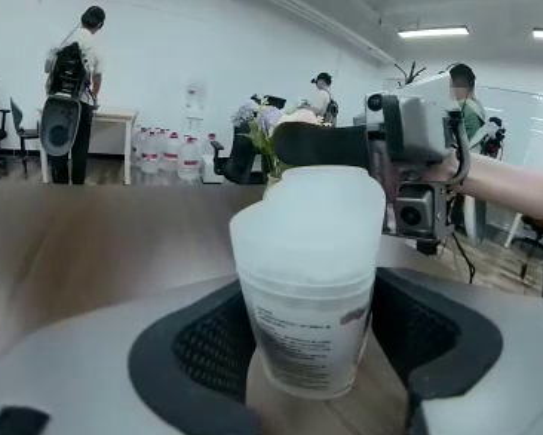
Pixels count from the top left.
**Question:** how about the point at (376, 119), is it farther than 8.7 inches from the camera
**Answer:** no

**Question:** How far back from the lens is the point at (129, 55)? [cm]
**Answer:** Roughly 216.2 centimetres.

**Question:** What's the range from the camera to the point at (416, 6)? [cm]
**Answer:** Approximately 221.5 centimetres.

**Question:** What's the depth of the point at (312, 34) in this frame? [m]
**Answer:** I'd estimate 3.004 metres.

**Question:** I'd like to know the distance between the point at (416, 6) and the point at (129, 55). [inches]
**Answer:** The distance is about 180.0 inches.

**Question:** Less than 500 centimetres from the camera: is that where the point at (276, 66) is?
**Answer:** yes

